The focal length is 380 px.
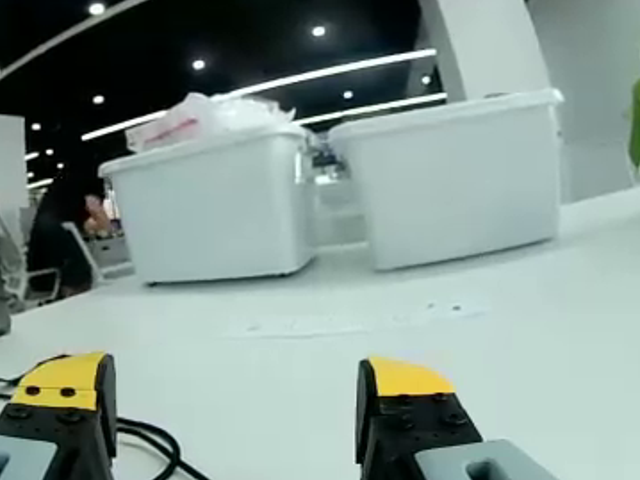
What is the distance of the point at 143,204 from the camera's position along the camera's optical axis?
69.9cm

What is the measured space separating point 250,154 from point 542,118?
0.507m

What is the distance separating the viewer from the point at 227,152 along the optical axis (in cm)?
64.1

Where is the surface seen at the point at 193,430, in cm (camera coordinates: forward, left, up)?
(22.7, 7.9, -13.5)

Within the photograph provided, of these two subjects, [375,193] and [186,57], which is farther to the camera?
[186,57]

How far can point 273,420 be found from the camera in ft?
0.786

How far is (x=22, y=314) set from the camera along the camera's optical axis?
52.2 centimetres

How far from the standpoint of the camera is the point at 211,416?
9.68 inches

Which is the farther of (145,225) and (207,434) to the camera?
(145,225)

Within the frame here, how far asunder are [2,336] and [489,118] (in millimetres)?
804

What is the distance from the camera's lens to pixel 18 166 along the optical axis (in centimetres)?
385.4

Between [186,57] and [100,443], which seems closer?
[100,443]

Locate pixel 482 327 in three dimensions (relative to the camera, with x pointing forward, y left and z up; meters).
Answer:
(0.331, -0.156, -0.086)

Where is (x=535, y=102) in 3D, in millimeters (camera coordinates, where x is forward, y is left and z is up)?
(504, -356, 196)

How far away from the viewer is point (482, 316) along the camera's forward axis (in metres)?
0.355

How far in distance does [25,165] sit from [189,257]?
5.108 meters

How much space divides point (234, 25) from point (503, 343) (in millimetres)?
4246

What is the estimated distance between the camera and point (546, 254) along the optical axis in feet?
1.657

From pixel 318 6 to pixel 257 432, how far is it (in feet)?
13.725

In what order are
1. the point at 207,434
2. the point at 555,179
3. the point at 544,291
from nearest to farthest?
the point at 207,434 < the point at 544,291 < the point at 555,179

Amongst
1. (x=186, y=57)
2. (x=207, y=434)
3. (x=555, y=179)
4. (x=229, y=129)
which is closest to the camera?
(x=207, y=434)

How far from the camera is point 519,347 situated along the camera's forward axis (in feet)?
0.894

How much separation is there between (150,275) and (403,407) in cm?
76.3
